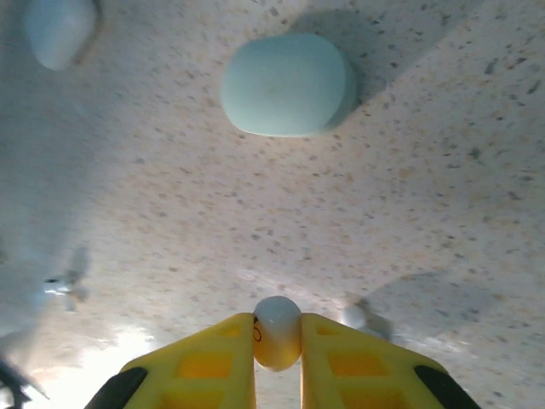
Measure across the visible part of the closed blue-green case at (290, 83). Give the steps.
Physical span ≈ 4.0 cm
Opposite edges: (290, 34), (290, 136)
Apparent span = 136 - 34 = 102 px
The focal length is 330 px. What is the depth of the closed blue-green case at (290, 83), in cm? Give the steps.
Distance = focal length × physical span / apparent span = 330 × 4.0 / 102 = 12.9 cm
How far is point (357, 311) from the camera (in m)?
0.156
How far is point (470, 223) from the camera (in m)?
0.133
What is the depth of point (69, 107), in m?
0.248
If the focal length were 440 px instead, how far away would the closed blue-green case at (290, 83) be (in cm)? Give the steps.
Distance = focal length × physical span / apparent span = 440 × 4.0 / 102 = 17.3 cm
